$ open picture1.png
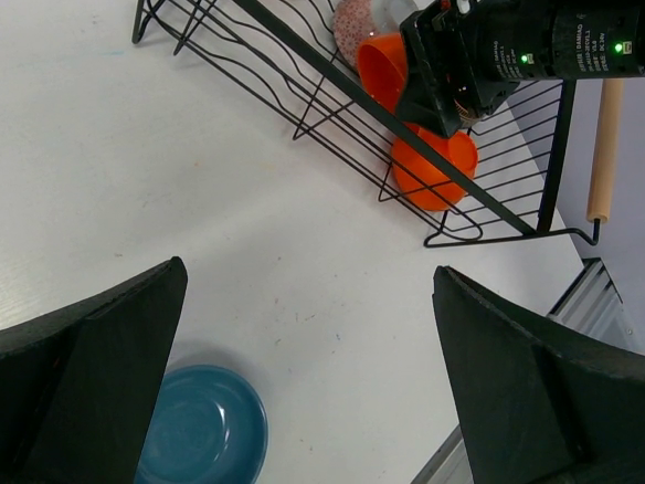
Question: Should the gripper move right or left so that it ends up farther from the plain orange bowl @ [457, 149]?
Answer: left

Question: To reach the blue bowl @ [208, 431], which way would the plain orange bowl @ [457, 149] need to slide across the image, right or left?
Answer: left

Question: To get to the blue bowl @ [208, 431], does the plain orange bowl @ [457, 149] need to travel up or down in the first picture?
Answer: down

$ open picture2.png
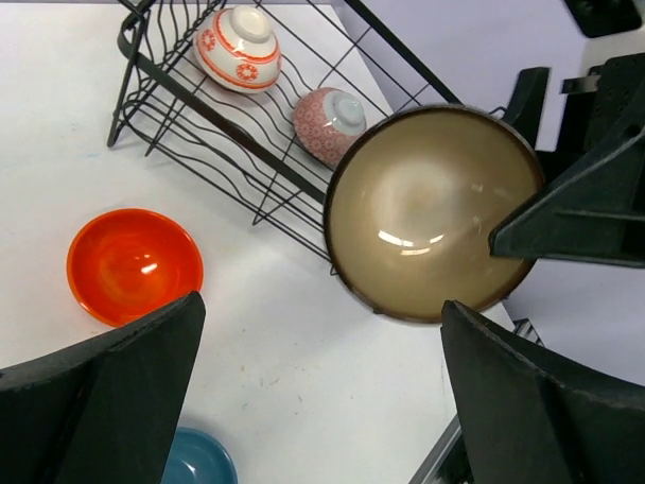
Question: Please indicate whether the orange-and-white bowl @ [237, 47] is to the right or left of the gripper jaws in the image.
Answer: left

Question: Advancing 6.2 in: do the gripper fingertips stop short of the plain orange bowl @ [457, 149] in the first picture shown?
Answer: yes

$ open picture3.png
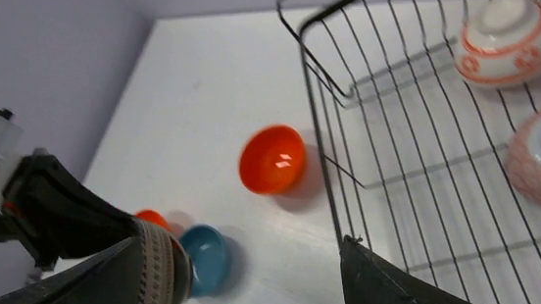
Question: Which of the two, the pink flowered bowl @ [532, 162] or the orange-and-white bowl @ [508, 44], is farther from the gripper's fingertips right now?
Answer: the orange-and-white bowl

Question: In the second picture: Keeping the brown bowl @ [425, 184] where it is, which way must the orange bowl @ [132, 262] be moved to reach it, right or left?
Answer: right

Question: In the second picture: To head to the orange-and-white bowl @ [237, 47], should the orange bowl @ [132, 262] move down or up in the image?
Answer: up

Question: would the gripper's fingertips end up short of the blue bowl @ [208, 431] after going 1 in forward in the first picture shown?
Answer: no

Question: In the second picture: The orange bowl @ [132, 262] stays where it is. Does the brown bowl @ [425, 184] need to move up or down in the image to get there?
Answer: down

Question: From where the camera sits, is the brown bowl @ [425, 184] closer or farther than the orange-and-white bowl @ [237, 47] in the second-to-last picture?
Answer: closer

